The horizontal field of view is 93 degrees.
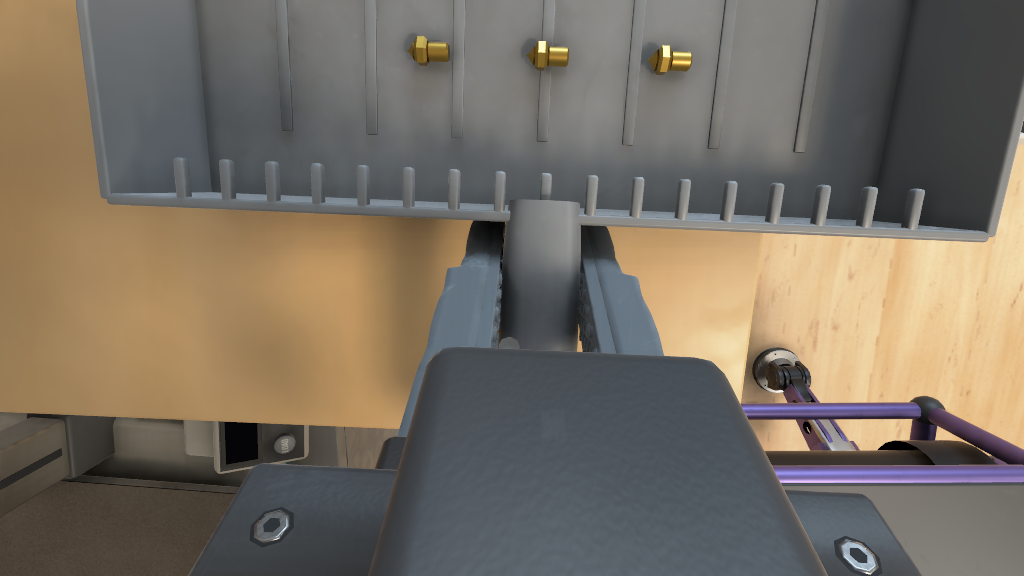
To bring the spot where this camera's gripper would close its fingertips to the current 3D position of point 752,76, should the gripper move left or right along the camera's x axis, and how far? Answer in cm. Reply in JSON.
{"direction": "right", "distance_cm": 7.3}

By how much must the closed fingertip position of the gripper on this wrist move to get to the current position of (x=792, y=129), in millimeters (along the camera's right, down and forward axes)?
(89, -39, 1)

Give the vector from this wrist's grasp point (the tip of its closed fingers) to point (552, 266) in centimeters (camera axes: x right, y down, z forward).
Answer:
(0.2, 1.1, -3.8)

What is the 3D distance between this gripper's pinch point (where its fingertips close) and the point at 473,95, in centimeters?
5.5

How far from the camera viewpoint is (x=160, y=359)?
22.8 cm

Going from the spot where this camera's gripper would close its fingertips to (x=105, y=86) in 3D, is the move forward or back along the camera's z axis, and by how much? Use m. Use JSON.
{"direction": "back", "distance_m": 0.038}

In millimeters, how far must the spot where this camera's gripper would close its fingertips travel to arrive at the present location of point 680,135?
62

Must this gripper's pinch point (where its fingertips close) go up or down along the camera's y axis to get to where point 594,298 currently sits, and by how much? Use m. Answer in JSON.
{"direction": "down", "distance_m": 0.019}

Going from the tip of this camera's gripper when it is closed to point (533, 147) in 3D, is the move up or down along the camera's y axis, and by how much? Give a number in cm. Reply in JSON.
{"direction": "up", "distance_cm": 3.3}

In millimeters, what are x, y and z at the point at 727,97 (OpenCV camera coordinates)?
(74, -66, 167)

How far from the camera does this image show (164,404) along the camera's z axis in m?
0.232

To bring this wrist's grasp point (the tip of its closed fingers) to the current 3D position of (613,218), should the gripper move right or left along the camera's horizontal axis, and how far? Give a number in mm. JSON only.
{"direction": "right", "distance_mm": 19}

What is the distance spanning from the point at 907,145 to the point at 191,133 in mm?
239

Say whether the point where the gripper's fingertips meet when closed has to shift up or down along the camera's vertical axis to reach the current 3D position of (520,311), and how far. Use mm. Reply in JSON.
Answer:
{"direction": "down", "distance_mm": 23}

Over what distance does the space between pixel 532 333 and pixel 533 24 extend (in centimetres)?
10.6

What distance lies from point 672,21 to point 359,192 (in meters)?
0.118

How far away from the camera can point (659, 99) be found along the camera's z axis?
0.167 meters

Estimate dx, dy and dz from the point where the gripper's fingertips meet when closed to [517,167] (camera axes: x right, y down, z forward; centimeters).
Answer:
(-0.7, -2.6, 0.5)

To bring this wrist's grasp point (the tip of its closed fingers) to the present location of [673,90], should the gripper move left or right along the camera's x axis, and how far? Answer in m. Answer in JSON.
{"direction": "right", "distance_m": 0.046}

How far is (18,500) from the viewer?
34.0 centimetres
